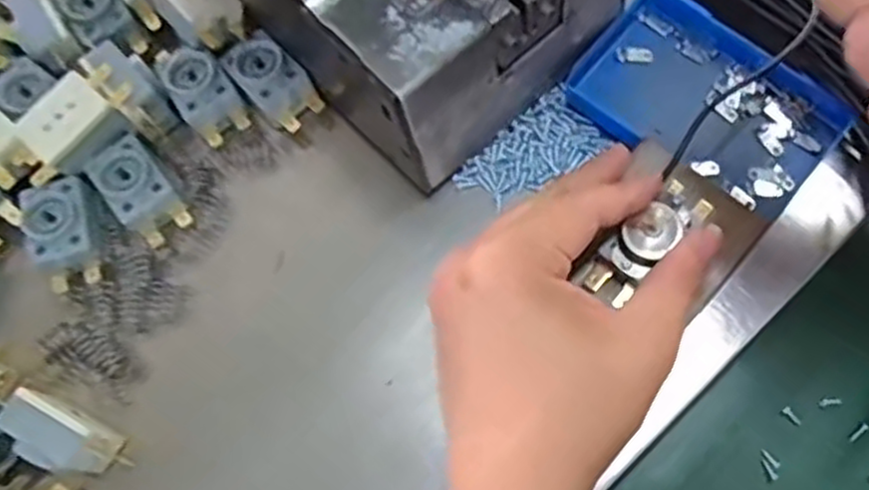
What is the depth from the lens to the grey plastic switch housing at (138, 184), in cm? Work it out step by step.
Edges: (99, 152), (165, 243)
Actual size across the view ≈ 5.0 cm
Apparent size = sqrt((165 - 99)^2 + (243 - 152)^2) = 112 px
Focal length ≈ 740 px
Depth = focal length * actual size / apparent size = 740 * 5.0 / 112 = 33.0 cm
